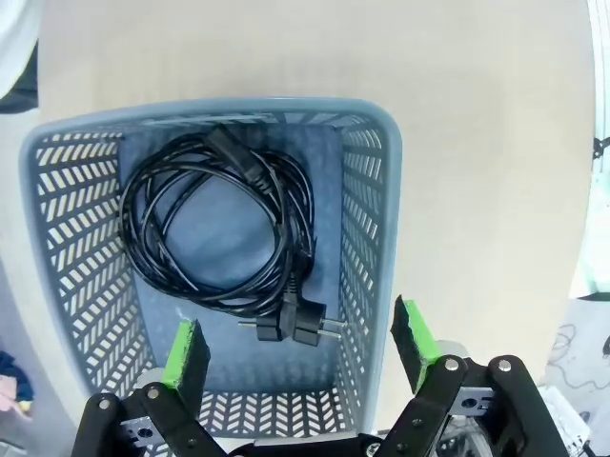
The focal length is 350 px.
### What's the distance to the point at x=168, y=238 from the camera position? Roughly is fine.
Approx. 30 centimeters

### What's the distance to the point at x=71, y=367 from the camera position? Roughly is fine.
Approx. 20 centimeters

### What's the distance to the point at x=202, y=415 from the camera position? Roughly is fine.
Approx. 32 centimeters

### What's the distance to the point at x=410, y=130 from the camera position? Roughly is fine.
Approx. 28 centimeters

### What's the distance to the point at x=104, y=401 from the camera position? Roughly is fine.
Approx. 8 centimeters

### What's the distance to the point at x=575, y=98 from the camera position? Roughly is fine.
Approx. 27 centimeters

